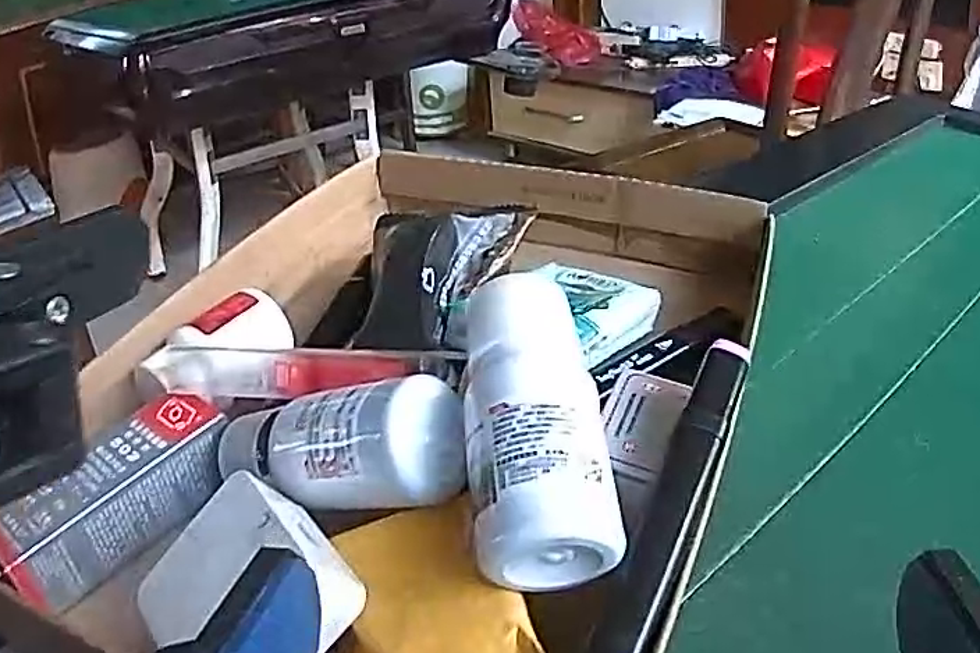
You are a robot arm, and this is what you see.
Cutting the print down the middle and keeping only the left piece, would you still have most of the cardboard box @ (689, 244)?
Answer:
no
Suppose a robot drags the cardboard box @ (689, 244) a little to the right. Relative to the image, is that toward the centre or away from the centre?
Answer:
away from the centre
